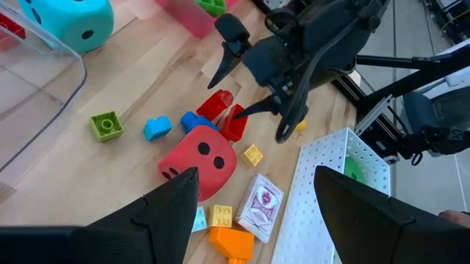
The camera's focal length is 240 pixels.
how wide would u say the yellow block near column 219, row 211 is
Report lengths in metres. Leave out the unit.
0.036
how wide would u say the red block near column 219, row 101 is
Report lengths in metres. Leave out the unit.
0.030
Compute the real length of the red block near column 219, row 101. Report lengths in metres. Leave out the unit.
0.060
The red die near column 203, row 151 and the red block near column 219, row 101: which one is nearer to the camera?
red die
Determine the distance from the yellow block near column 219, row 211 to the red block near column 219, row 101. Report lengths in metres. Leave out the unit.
0.173
